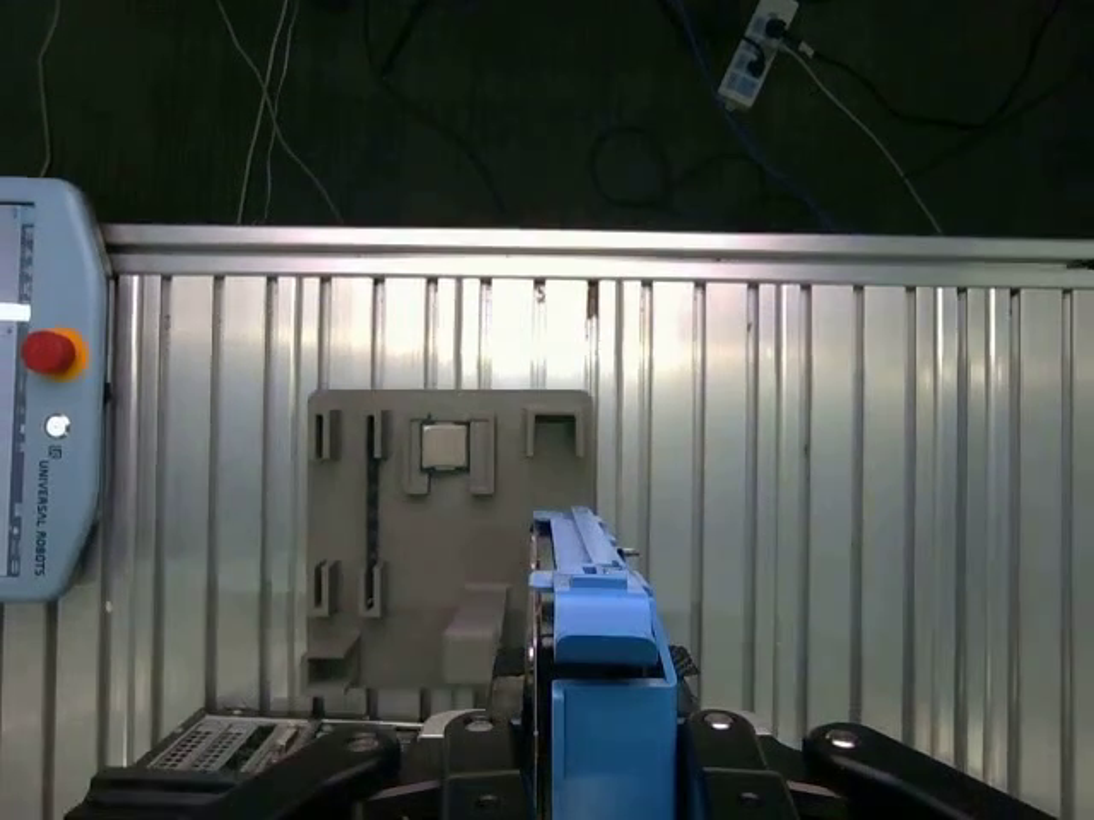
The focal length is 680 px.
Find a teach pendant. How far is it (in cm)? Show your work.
Location: (43, 393)
Edge pixels: (54, 180), (54, 598)
Apparent size = 598 - 180 = 418 px
True size ≈ 29.4 cm
Depth = focal length * true size / apparent size = 680 * 29.4 / 418 = 47.8 cm
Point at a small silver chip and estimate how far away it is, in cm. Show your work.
Location: (445, 448)
Edge pixels: (444, 422), (444, 470)
Apparent size = 470 - 422 = 48 px
True size ≈ 3.4 cm
Depth = focal length * true size / apparent size = 680 * 3.4 / 48 = 48.2 cm
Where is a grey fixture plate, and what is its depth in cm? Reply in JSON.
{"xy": [351, 513], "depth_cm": 49.3}
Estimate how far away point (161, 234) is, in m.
0.50
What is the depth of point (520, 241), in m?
0.51
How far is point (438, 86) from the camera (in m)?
1.35
